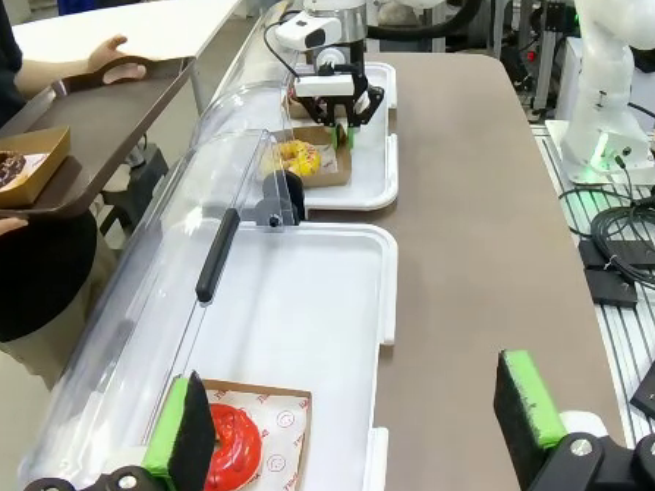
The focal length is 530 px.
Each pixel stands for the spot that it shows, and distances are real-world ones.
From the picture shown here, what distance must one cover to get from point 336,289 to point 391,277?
0.067 metres

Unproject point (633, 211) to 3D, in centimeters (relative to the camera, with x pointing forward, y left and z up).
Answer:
(89.3, -58.1, 5.8)

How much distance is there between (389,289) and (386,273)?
2.5 cm

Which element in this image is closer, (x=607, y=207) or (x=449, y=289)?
(x=449, y=289)

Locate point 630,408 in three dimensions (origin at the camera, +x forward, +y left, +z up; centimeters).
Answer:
(62.9, -41.8, -22.7)

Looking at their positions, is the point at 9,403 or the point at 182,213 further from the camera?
the point at 9,403

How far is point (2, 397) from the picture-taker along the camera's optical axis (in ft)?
4.924

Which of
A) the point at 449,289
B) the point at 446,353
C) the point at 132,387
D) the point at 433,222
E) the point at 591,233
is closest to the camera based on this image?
the point at 132,387

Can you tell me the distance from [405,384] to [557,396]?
0.533 ft

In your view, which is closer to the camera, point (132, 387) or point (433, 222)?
point (132, 387)

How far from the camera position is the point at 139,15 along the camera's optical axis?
4.865ft

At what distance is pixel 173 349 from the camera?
350mm

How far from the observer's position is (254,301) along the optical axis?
61.7 centimetres

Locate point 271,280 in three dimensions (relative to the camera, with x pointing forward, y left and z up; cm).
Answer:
(63.7, 6.7, -4.3)

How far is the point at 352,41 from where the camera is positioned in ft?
2.208

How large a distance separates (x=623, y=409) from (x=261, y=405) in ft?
1.614

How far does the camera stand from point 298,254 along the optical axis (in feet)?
2.186

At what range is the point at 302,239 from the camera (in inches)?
26.52

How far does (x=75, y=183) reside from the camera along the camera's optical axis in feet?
1.762

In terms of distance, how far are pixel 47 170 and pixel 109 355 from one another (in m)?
0.279

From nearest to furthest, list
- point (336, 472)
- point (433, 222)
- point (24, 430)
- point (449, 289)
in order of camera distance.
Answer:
point (336, 472) < point (449, 289) < point (433, 222) < point (24, 430)

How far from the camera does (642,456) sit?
0.086 meters

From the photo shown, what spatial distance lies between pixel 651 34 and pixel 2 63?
1.024 metres
